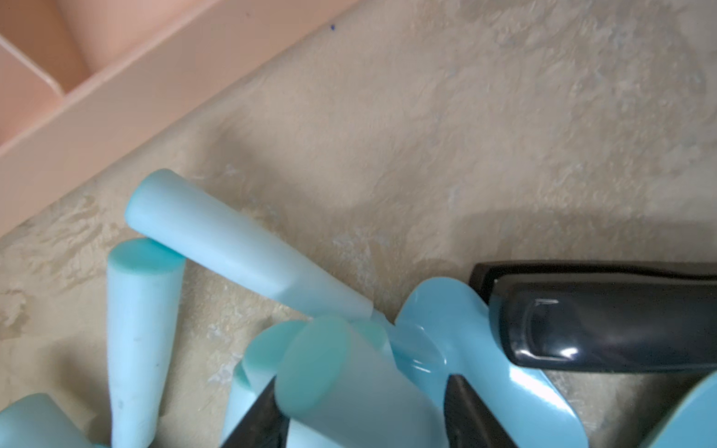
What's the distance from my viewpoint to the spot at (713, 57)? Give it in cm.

Estimated at 12.4 centimetres.

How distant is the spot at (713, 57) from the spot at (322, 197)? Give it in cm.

Estimated: 17.6 centimetres.

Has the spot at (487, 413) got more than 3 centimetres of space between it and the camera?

yes

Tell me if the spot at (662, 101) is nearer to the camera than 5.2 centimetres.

no

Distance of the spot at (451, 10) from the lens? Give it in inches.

Around 5.5 inches.

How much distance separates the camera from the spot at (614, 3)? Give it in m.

Its depth is about 0.129 metres.

